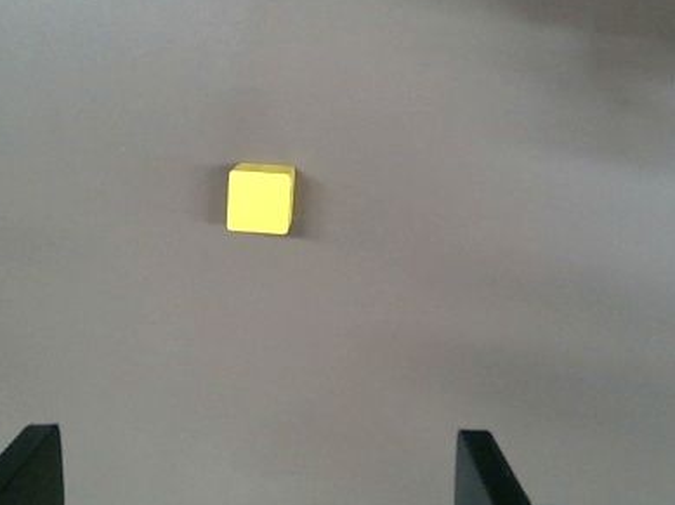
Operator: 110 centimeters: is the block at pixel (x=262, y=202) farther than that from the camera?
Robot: No.
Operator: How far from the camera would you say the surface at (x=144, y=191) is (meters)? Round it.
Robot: 0.59
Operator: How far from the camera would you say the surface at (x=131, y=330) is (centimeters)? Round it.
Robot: 62
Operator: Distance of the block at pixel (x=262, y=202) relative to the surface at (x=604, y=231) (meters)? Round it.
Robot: 0.30
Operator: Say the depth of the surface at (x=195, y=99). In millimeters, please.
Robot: 564
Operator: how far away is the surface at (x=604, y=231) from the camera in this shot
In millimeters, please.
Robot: 591
